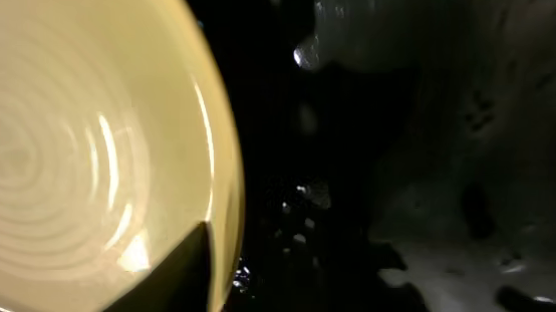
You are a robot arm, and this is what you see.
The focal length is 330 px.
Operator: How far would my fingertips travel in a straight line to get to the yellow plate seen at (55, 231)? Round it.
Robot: 8cm
